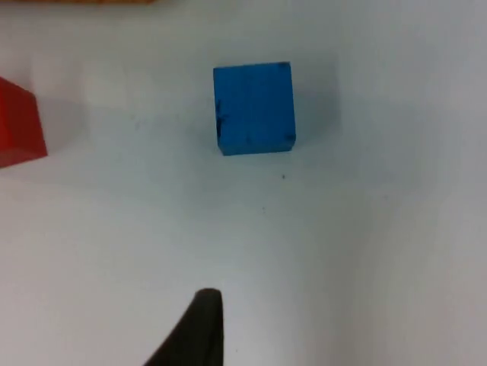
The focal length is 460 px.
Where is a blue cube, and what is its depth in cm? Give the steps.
Pixel: (254, 109)
Edges: (215, 111), (293, 106)
Size in pixels = √((293 - 215)² + (111 - 106)²) = 78 px
Physical size ≈ 4.9 cm
Depth = focal length · physical size / size in pixels = 460 · 4.9 / 78 = 28.9 cm
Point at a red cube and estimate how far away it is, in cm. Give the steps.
Pixel: (18, 125)
Edges: (23, 88), (23, 162)
Size in pixels = 162 - 88 = 74 px
Physical size ≈ 5.1 cm
Depth = focal length · physical size / size in pixels = 460 · 5.1 / 74 = 31.7 cm
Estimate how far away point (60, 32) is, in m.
0.353
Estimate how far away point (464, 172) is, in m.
0.333
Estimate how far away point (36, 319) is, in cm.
33.5
